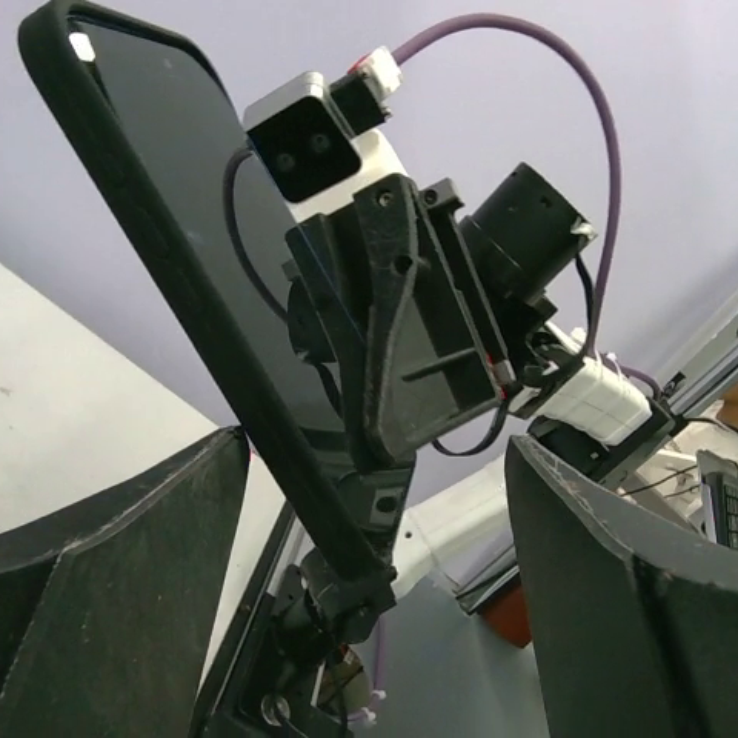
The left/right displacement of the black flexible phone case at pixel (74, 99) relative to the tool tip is 2 in left.
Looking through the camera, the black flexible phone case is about 5 in away.
